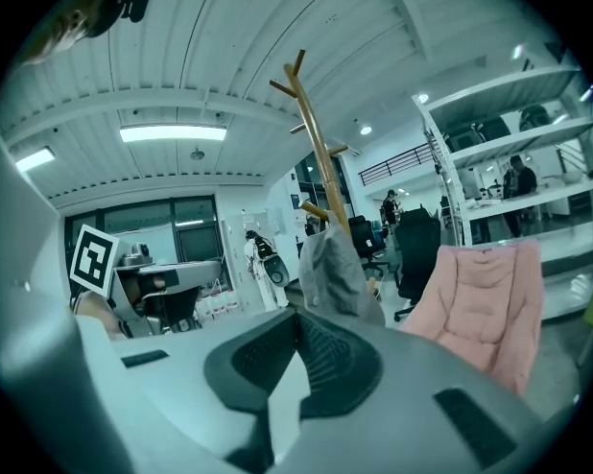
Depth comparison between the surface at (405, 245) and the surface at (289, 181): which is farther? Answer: surface at (289, 181)
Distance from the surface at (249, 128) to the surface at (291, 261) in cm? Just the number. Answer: 251
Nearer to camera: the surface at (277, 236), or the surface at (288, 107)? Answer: surface at (288, 107)
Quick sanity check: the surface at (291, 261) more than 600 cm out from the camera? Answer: no
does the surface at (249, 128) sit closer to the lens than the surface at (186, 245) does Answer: yes
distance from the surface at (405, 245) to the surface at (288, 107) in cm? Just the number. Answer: 219
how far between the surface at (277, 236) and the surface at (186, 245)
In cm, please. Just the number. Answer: 185
